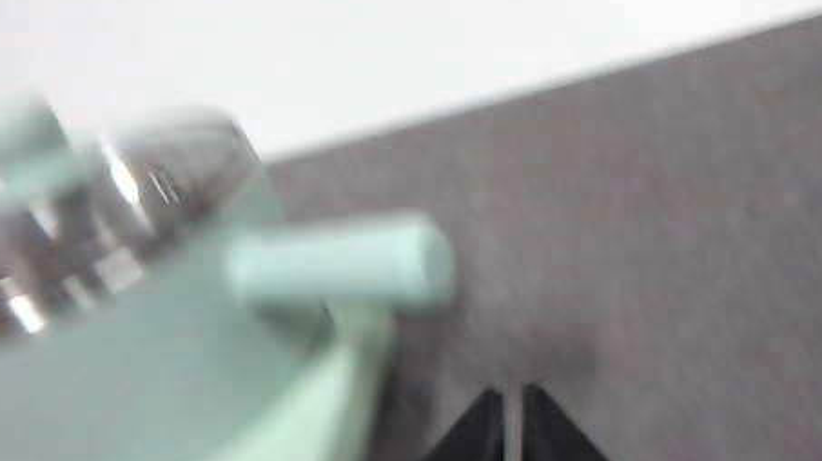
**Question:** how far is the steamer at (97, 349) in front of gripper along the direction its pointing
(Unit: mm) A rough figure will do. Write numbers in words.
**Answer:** one hundred forty-seven millimetres

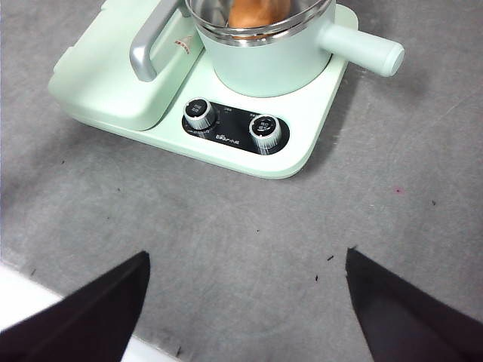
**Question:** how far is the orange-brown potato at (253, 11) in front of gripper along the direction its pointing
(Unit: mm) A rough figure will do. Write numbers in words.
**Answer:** two hundred ninety-one millimetres

